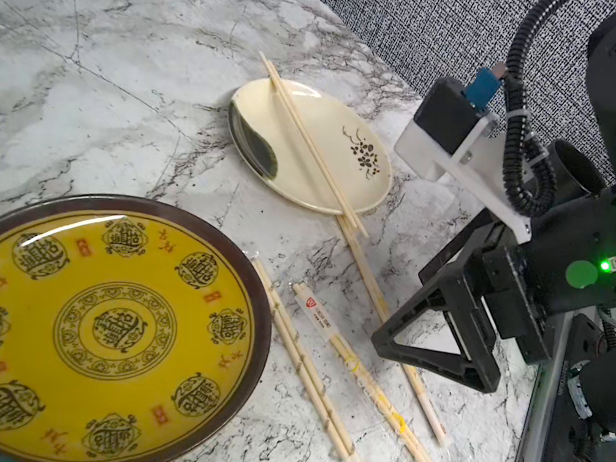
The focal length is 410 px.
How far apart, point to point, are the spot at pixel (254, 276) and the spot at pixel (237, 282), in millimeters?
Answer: About 10mm
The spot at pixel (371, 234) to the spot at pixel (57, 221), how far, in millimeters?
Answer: About 212mm
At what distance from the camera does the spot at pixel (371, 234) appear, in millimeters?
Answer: About 354mm
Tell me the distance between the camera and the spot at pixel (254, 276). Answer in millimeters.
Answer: About 267mm
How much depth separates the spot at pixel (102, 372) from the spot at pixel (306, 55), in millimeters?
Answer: About 257mm
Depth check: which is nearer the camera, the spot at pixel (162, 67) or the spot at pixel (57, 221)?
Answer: The spot at pixel (57, 221)
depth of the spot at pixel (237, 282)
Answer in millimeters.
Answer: About 266mm
